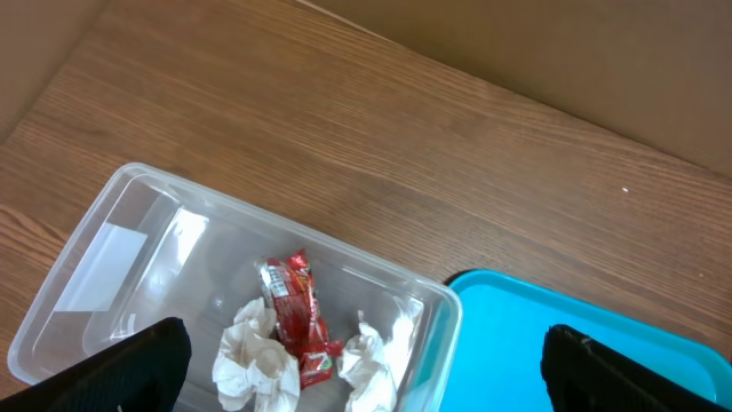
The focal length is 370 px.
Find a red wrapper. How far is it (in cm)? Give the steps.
Location: (288, 285)
Endpoints: (276, 258), (325, 379)
Span in pixels = √((325 - 276)² + (379 - 258)²) = 131 px
True span ≈ 12.2 cm
Depth = focal length × true span / span in pixels = 370 × 12.2 / 131 = 34.5 cm
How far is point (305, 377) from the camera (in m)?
0.341
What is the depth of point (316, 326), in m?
0.344
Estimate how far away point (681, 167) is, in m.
0.434
